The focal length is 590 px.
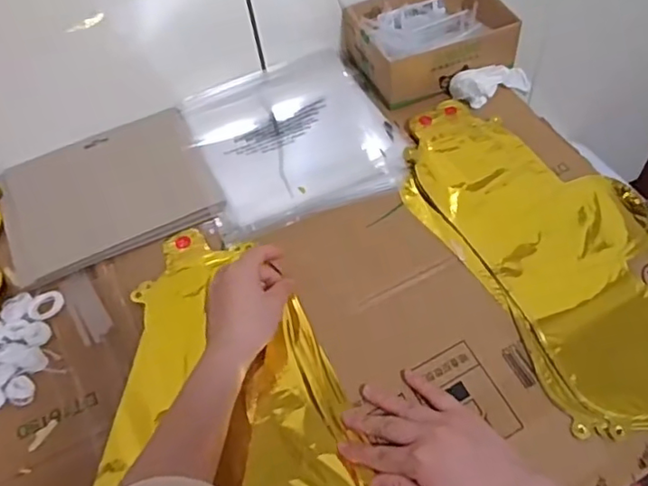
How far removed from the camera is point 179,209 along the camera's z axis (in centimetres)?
64.3

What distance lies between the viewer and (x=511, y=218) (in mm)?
587

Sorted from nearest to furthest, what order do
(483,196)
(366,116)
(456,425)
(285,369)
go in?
(456,425) < (285,369) < (483,196) < (366,116)

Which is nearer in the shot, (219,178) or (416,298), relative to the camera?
(416,298)

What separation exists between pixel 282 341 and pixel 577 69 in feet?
3.64

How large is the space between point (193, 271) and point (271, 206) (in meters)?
0.10

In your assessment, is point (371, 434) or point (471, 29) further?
point (471, 29)

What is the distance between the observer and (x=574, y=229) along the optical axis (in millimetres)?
572

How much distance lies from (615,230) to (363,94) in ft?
1.08

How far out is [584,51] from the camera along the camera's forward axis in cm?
127.3

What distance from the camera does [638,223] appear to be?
1.886 ft

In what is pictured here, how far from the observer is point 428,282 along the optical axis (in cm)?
56.9

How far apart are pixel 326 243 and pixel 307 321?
0.289 ft

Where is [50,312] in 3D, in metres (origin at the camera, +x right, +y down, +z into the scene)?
(-0.251, 0.063, 0.582)

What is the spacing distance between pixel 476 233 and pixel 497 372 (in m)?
0.14

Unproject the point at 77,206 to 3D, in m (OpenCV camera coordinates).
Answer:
(-0.257, -0.039, 0.654)

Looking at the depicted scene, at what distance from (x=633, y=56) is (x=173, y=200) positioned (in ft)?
3.66

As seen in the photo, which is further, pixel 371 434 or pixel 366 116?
pixel 366 116

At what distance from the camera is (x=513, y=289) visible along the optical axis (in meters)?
0.55

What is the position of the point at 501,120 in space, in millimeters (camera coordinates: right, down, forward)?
(210, -145, 670)

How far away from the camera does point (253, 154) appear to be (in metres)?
0.67

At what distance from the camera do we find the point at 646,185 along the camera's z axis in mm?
1546

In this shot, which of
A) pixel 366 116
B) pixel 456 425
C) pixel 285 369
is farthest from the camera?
pixel 366 116
